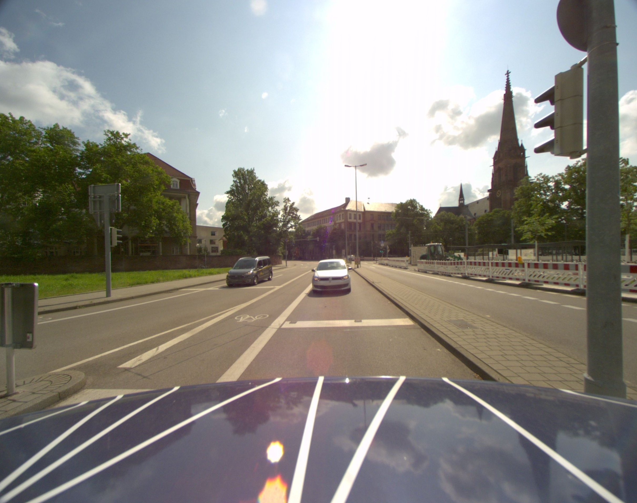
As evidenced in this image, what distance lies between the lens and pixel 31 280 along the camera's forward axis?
1706 cm

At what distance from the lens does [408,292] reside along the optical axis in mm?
9354

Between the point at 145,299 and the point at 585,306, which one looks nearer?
the point at 585,306

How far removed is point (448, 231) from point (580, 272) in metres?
77.8

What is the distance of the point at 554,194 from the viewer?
50406 mm

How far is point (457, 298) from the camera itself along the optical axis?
8.76m

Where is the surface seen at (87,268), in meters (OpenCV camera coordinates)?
(-30.67, 2.24, 32.26)

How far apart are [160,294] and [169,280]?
5904mm

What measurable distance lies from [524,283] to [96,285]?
2319 cm

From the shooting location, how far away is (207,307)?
890 cm

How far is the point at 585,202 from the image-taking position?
153ft

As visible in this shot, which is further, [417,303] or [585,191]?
[585,191]

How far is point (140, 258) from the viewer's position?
115 feet

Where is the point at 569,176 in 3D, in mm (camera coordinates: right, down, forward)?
(49960, -14826, 47598)

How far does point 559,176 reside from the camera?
54210mm

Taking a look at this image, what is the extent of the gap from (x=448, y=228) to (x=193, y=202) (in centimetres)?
7369

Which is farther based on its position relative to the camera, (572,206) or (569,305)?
(572,206)

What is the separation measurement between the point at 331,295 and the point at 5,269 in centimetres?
4227

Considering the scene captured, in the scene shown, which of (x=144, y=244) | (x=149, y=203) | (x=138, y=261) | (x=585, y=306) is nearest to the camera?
(x=585, y=306)

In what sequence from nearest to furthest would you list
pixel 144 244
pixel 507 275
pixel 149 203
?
1. pixel 507 275
2. pixel 149 203
3. pixel 144 244

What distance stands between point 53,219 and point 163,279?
2107cm

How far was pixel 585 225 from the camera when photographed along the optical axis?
4554 cm

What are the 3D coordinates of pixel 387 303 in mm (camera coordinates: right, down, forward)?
(2282, 1725, 7882)
